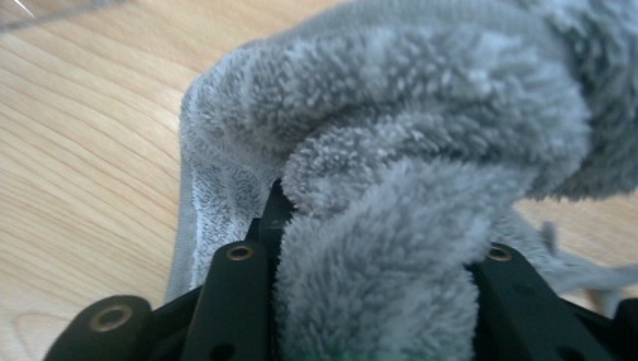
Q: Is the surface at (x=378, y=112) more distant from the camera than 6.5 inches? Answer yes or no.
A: No.
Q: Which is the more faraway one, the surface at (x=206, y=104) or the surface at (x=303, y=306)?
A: The surface at (x=206, y=104).
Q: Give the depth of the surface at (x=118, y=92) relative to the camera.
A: About 6.4 inches.
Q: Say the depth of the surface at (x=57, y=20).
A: About 7.0 inches.
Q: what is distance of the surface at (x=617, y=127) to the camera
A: About 2.4 inches.
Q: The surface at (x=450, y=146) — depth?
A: About 2.5 inches.
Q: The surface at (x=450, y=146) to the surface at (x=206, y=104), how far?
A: About 2.8 inches.
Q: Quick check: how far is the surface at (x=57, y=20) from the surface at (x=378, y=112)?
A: About 8.0 inches.
